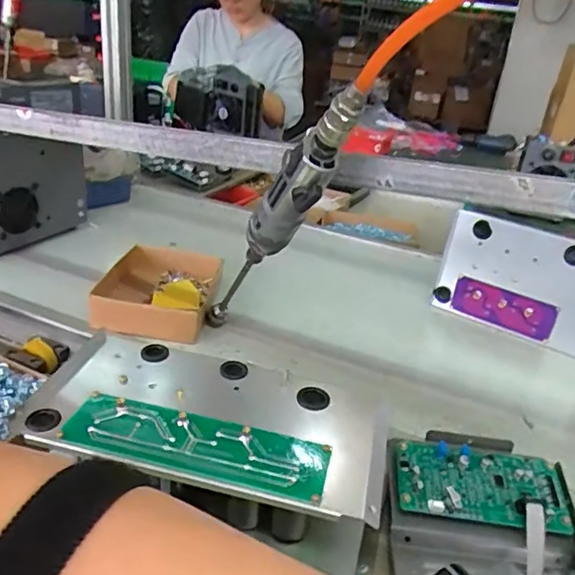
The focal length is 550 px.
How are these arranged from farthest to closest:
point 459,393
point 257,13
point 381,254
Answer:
point 257,13 → point 381,254 → point 459,393

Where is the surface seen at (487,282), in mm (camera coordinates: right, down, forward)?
(289, -7, 794)

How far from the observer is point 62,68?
225.3cm

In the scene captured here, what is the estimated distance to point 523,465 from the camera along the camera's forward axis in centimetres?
48.4

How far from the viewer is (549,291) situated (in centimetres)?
74.2

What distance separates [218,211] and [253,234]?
0.580 m

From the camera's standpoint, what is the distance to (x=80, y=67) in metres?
2.177

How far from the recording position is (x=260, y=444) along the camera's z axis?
0.439 m

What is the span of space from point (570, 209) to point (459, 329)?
1.423 feet

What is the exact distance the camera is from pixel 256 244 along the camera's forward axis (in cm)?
52.1

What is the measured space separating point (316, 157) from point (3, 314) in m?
0.511

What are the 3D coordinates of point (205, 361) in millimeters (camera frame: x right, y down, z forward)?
(-81, 73, 543)

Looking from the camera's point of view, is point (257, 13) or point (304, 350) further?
point (257, 13)

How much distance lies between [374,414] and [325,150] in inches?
9.00

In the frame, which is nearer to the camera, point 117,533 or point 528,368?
point 117,533

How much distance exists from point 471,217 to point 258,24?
1.363 metres

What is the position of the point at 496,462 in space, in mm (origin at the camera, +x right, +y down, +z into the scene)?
(184, 154, 485)

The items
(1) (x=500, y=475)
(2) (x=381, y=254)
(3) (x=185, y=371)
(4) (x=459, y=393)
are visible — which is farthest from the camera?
(2) (x=381, y=254)

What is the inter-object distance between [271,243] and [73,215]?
21.26 inches

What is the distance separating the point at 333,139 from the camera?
1.294 ft

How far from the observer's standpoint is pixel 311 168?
1.379ft

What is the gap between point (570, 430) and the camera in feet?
1.979

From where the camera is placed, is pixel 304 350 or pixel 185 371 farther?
pixel 304 350
